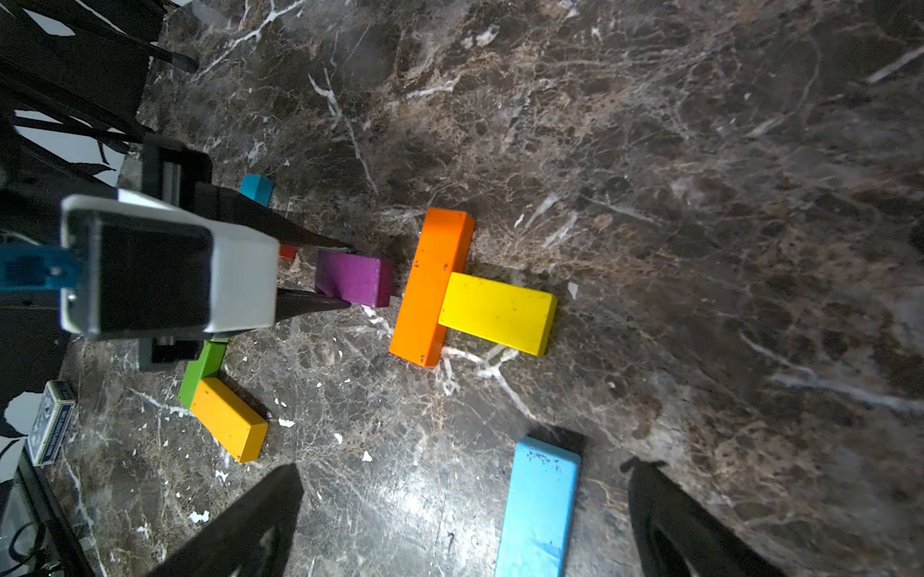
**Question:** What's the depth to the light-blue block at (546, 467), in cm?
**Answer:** Roughly 14.9 centimeters.

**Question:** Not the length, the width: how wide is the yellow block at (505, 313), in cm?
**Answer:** Roughly 2.9 centimeters.

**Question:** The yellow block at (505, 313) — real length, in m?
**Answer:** Roughly 0.061 meters.

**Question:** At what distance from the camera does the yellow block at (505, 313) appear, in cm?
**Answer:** Roughly 17.0 centimeters.

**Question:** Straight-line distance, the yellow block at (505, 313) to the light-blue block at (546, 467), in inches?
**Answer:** Roughly 2.8 inches.

